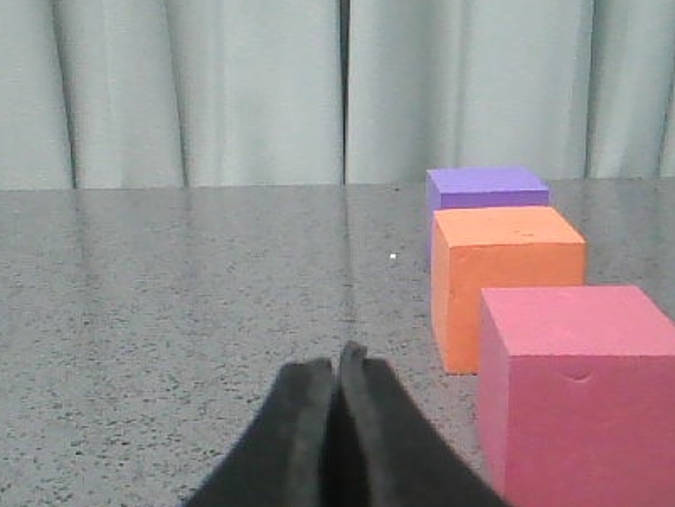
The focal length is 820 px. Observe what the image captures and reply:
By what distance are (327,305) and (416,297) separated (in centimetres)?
5.2

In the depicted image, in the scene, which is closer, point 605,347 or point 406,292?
point 605,347

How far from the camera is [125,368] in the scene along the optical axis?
0.394 m

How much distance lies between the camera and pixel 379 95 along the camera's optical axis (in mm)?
708

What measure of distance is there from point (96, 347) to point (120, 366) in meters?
0.028

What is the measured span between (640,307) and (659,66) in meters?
0.474

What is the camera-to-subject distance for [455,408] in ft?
1.150

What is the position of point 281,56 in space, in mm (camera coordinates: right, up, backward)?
(-47, 168, -699)

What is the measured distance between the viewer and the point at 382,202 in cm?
67.0

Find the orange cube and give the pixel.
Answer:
[504,277]

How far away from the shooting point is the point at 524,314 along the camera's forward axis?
0.952ft

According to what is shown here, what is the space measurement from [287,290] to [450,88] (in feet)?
1.040

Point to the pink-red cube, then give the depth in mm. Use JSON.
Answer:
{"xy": [584, 398], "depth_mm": 264}

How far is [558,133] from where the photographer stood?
2.344ft

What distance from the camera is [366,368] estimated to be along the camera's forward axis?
11.5cm

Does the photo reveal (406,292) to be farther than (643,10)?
No

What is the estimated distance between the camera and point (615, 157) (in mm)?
728

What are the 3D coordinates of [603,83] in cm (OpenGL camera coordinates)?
(23.1, 14.8, -71.8)

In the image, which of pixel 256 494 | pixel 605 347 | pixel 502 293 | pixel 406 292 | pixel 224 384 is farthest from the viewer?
pixel 406 292
